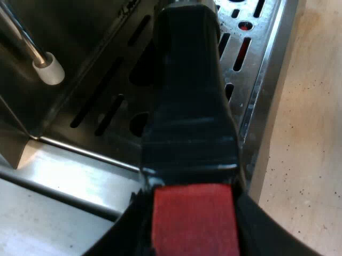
| d(the handle at (187, 96), the speckled beige counter at (315, 138)) (cm) | 18.6 |
| estimated depth of the handle at (187, 96) (cm) | 9.8 |
| the point at (110, 168) minus the point at (197, 148) depth (cm) | 8.8 |
| the speckled beige counter at (315, 138) depth value (cm) | 25.2 |
